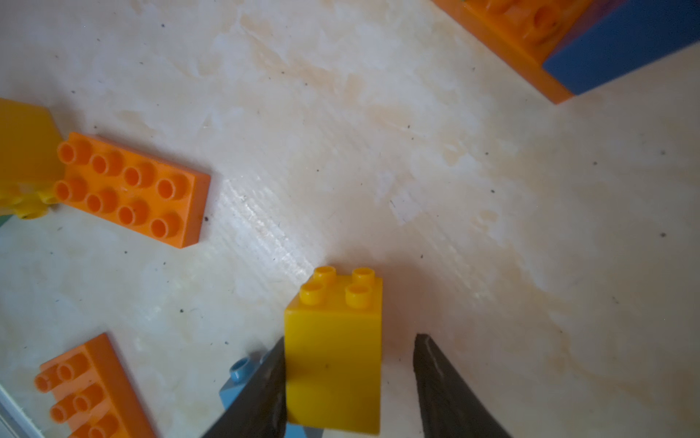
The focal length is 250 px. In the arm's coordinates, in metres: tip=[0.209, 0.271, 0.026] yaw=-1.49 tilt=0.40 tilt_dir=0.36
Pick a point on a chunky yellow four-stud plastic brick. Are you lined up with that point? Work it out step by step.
Chunky yellow four-stud plastic brick: pixel (333, 352)
Where the gripper would land: (353, 351)
Error right in the image ≈ -0.005 m
Error up in the image ≈ 0.010 m
Image right, in the arm's axes = (cos(yaw), sin(yaw)) = (cos(-1.49), sin(-1.49)) = (0.081, -0.997)
Image up, in the arm's axes = (-sin(yaw), cos(yaw)) = (0.997, 0.081)
Move = error right × image right + error up × image up = -0.005 × (0.081, -0.997) + 0.010 × (0.997, 0.081) = (0.010, 0.006) m
New position = tip + move = (0.209, 0.271) + (0.010, 0.006) = (0.219, 0.277) m
Length of the move = √(0.010² + 0.006²) = 0.012 m
Lined up (within 0.02 m)? 0.012 < 0.02, so yes
